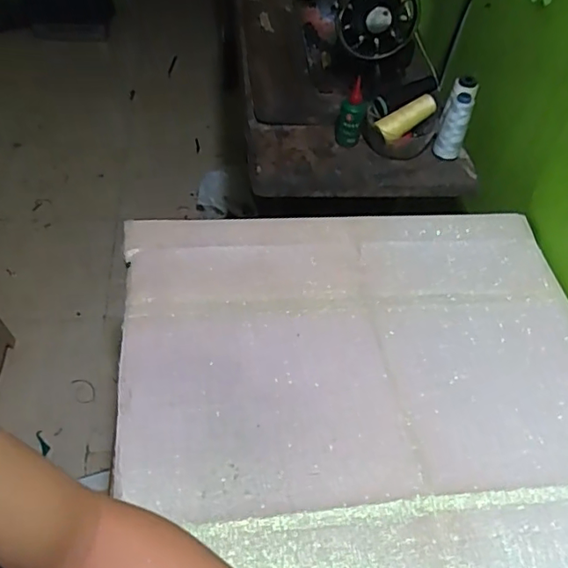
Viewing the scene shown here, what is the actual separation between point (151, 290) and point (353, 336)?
0.894 feet

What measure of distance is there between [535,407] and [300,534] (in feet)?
1.07

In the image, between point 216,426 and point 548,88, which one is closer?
point 216,426

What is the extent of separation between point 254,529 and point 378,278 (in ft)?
1.24

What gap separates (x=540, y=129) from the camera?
879mm

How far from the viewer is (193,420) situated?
634mm

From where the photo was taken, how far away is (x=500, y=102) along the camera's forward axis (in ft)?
3.28

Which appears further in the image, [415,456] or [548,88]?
[548,88]

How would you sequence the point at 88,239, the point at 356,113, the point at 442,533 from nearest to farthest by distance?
the point at 442,533 → the point at 356,113 → the point at 88,239

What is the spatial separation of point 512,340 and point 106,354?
111.6 centimetres

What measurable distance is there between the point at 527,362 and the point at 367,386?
213mm

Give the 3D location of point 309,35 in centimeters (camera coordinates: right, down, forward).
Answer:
(5.3, -52.4, 118.6)

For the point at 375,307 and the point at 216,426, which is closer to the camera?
the point at 216,426

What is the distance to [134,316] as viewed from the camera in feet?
2.37

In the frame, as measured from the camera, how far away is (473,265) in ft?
2.67

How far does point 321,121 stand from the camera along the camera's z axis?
40.80 inches

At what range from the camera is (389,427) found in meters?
0.65

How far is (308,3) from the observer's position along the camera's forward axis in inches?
53.09

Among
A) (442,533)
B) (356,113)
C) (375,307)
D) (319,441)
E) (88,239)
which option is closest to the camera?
(442,533)

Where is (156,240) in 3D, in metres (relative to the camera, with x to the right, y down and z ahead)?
(-0.180, -0.062, 0.797)

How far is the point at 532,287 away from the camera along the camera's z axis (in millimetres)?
792

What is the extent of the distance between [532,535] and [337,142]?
686mm

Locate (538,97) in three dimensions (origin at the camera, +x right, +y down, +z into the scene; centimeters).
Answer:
(40.3, -29.6, 89.0)
